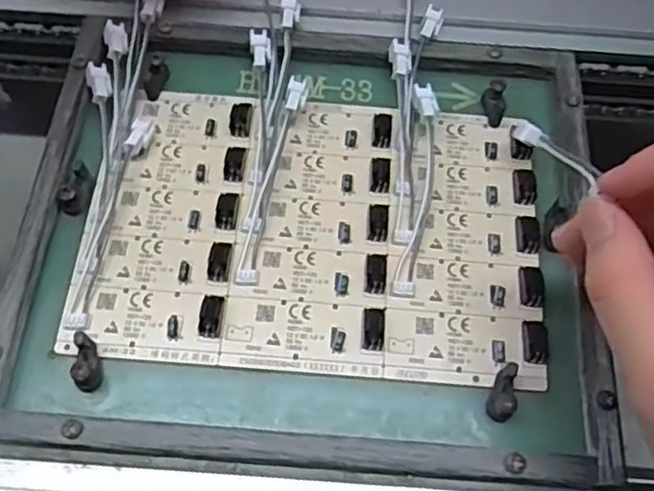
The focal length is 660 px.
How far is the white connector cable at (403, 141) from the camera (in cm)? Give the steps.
Endpoints: (399, 38), (402, 244)
True span ≈ 9.2 cm
Span in pixels = √((402 − 399)² + (244 − 38)²) = 206 px
Depth = focal length × true span / span in pixels = 660 × 9.2 / 206 = 29.5 cm
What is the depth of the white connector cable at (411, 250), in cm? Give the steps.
Endpoints: (428, 83), (405, 297)
True span ≈ 9.4 cm
Span in pixels = √((428 − 405)² + (297 − 83)²) = 215 px
Depth = focal length × true span / span in pixels = 660 × 9.4 / 215 = 28.9 cm
